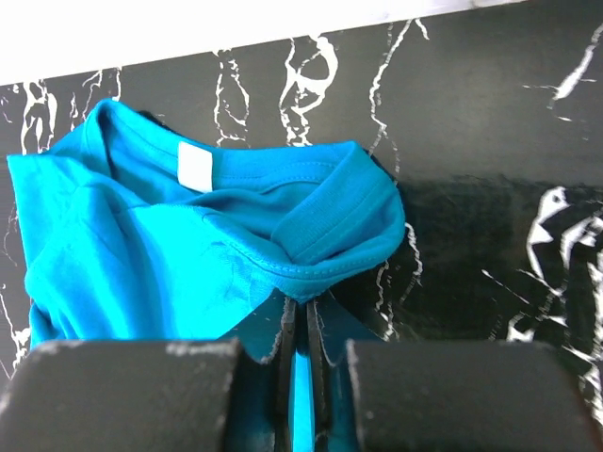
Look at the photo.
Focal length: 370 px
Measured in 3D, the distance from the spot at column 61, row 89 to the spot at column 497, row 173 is 0.275 m.
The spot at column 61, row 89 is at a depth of 0.250 m.
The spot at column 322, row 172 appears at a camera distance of 0.160 m.
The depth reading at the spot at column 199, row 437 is 0.035 m.
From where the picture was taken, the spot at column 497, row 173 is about 0.142 m away.
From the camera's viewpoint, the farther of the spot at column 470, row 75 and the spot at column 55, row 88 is the spot at column 55, row 88.
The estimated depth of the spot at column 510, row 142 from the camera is 0.140 m.
